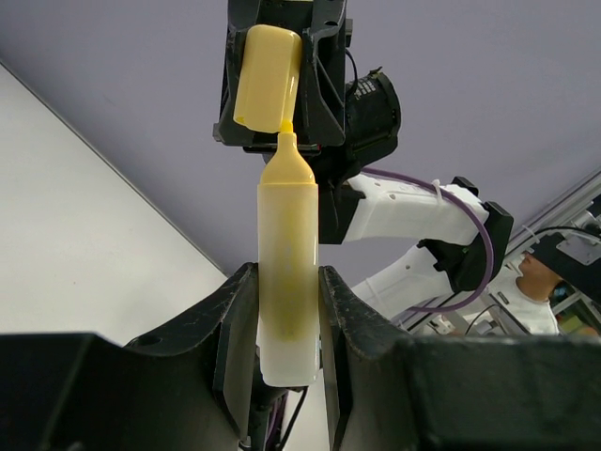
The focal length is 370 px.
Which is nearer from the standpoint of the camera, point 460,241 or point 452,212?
point 452,212

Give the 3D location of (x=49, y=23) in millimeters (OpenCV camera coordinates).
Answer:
(-476, -388, 682)

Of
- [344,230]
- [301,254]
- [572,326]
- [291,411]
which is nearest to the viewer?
[301,254]

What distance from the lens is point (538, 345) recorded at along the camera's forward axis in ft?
0.111

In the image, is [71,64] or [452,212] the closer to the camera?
[452,212]

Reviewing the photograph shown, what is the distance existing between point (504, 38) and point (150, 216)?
2.395 feet

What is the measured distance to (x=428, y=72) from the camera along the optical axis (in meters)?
0.685

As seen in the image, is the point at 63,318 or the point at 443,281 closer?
the point at 63,318

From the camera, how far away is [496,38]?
66.3 cm

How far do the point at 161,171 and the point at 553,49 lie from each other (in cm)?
78.6

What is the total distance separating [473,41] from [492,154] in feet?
0.702

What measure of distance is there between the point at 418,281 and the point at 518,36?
517mm

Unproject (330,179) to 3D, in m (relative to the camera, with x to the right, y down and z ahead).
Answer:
(0.024, -0.046, 0.335)

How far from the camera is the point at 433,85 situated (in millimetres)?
692

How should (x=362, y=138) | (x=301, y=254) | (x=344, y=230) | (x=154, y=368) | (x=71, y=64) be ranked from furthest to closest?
(x=71, y=64), (x=344, y=230), (x=362, y=138), (x=301, y=254), (x=154, y=368)

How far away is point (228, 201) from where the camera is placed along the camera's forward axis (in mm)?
774

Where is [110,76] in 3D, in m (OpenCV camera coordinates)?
(-0.374, -0.299, 0.705)

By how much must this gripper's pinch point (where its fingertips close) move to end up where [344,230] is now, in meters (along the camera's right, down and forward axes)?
(0.047, -0.016, 0.217)

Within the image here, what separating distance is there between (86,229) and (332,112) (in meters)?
0.456

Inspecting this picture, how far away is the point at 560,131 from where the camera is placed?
71.1 cm

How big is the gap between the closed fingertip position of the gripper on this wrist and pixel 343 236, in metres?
0.225

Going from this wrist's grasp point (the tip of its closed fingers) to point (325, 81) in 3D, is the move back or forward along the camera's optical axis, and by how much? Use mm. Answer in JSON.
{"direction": "forward", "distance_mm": 47}

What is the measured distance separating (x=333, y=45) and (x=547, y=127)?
676mm

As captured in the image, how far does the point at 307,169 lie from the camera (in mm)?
144

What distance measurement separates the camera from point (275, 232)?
141 millimetres

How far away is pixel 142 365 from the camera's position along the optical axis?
45 millimetres

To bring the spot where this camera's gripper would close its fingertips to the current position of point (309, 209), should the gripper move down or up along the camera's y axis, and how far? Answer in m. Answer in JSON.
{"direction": "up", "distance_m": 0.025}
